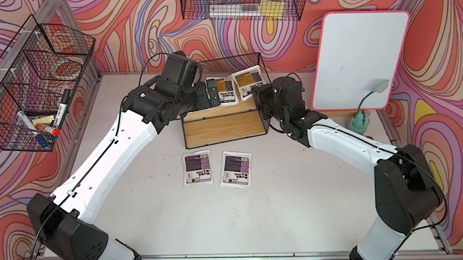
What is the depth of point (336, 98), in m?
1.02
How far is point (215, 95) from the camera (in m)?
0.68
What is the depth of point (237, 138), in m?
1.02
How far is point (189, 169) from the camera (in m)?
0.93
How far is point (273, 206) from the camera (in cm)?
87.3
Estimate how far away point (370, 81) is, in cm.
101.4
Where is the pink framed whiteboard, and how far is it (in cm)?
(352, 58), 96.3 cm
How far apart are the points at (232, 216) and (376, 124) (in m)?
0.65
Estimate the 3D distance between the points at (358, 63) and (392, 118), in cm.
31.9
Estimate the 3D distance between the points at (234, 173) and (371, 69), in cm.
58.9
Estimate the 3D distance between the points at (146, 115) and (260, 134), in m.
0.61
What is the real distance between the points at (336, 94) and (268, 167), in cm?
35.7
